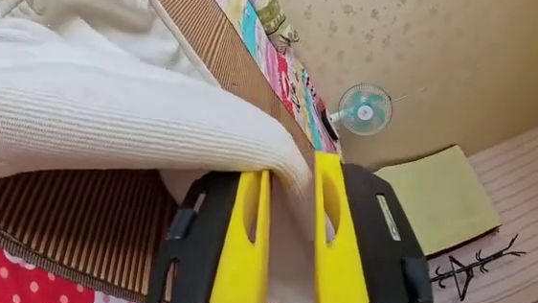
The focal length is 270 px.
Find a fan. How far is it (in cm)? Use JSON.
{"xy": [365, 108], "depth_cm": 201.9}
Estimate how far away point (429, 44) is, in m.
1.969
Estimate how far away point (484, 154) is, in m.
2.967
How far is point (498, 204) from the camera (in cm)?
259.1
